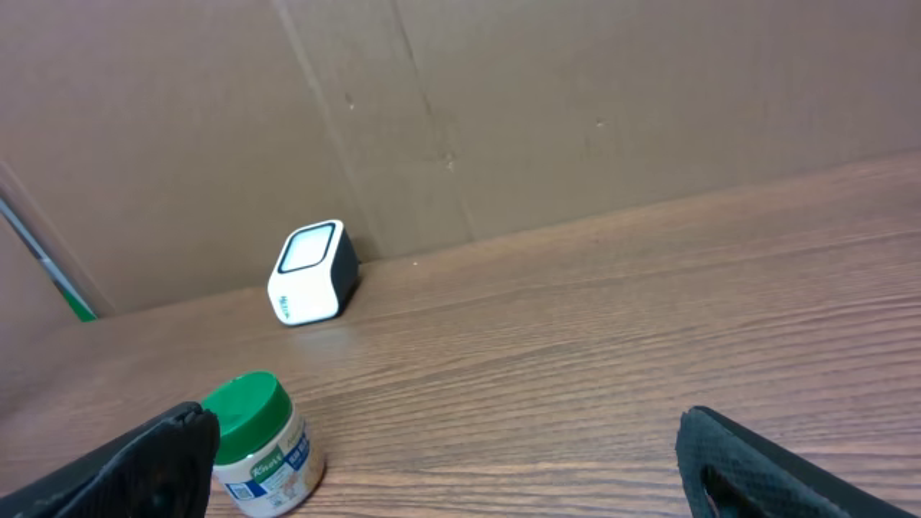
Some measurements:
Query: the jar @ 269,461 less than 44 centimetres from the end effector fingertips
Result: Yes.
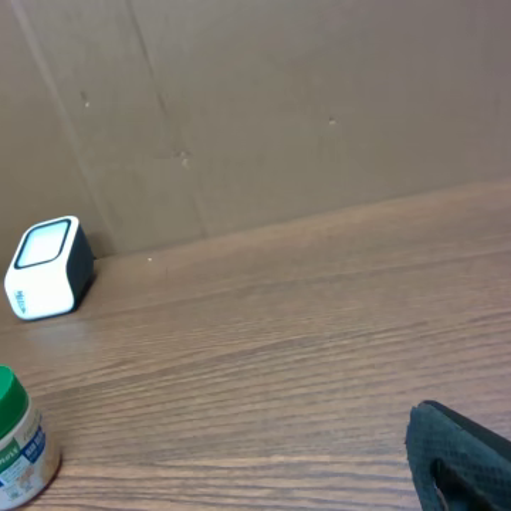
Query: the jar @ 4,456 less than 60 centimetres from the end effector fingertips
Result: Yes.
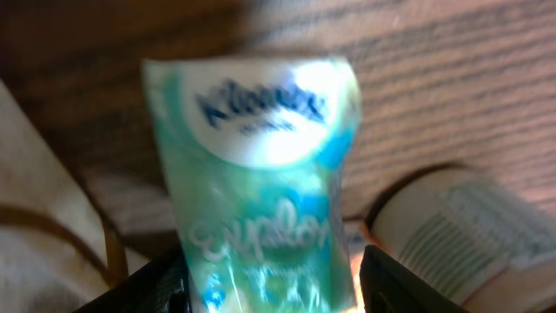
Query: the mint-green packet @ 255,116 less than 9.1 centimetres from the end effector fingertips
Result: Yes.
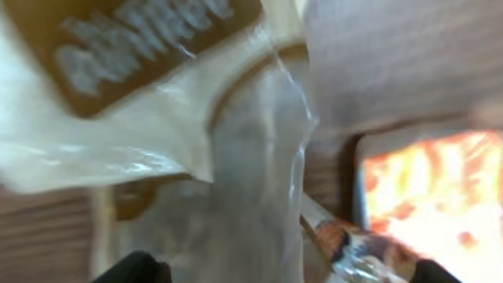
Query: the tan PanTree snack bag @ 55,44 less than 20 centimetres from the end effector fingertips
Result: Yes.
